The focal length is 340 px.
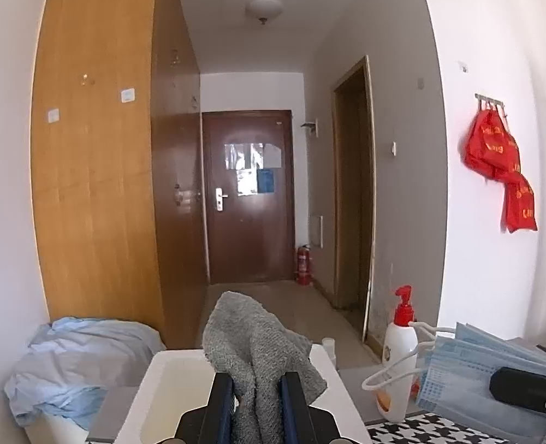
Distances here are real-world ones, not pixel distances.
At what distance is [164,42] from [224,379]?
1.793m

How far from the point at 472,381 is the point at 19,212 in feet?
4.973

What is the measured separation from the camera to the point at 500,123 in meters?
1.276

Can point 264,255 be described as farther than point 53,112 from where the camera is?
Yes

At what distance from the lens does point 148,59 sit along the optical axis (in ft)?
4.088

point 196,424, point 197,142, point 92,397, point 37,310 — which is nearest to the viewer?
point 196,424

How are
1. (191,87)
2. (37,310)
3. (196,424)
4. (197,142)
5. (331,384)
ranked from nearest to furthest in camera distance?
(196,424) < (331,384) < (37,310) < (191,87) < (197,142)

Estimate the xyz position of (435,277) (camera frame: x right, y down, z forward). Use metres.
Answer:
(0.770, 0.228, 1.447)

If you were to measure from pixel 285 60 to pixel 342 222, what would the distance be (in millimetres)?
1939

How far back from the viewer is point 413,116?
1.600 metres

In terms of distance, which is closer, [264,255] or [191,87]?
[191,87]

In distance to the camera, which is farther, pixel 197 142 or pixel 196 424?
pixel 197 142

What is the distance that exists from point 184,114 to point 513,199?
6.967ft

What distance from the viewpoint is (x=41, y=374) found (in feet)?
2.875

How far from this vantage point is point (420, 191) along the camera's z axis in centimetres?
158.6

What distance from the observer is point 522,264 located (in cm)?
144.4

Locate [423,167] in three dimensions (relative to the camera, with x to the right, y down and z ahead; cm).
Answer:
(73.8, -29.6, 154.4)

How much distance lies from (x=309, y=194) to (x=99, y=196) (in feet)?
9.163

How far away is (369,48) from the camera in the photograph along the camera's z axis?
1.996m

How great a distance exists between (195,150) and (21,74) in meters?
2.042

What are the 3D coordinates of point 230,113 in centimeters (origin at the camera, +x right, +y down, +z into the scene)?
(-46.6, -127.3, 374.2)

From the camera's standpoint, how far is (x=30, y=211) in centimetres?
120.1

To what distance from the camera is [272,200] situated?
387.5 centimetres
